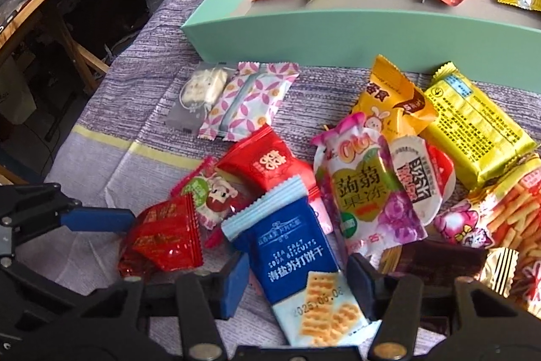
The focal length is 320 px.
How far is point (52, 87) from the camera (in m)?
1.489
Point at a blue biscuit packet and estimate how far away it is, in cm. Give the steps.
Location: (292, 260)
Edges: (265, 294), (334, 255)
Size in pixels = √((334 - 265)² + (294 - 255)²) = 79 px
Real size ≈ 4.1 cm
Distance from the camera = focal length · real size / size in pixels = 320 · 4.1 / 79 = 16.6 cm
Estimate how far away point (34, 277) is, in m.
0.113
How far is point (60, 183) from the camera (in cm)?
29.1
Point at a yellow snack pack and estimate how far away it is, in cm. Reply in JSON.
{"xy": [395, 107], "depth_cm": 17.3}
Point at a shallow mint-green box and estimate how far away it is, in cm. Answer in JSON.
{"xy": [306, 35], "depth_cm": 22.7}
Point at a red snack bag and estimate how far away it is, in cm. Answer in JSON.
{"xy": [163, 239], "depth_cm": 18.3}
